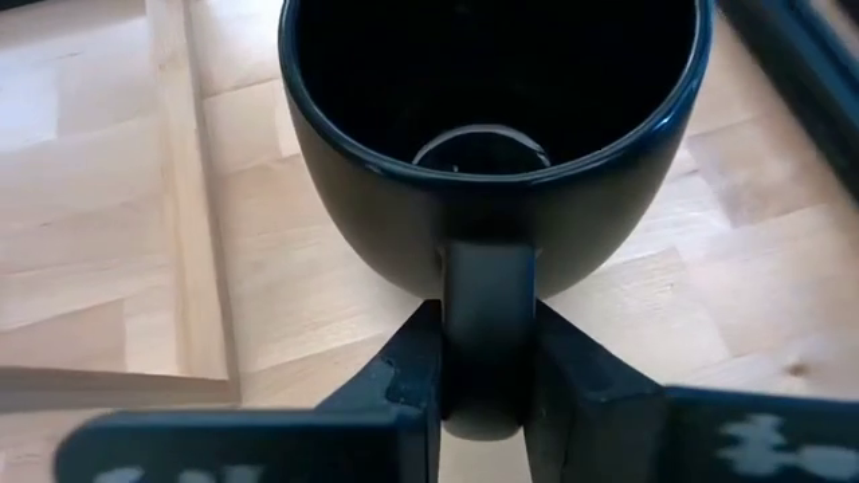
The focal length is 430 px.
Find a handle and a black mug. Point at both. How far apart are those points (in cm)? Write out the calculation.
Handle: pixel (490, 297), depth ≈ 8.1 cm
Black mug: pixel (490, 112), depth ≈ 16.3 cm
Gap in the image plane ≈ 6.1 cm
Depth gap = 16.3 − 8.1 = 8.2 cm
Straight-line distance = √(gap in the image plane² + depth gap²) = √(6.1² + 8.2²) = 10.2 cm
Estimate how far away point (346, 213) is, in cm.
10.3
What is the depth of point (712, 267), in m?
0.170
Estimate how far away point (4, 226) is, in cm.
20.2
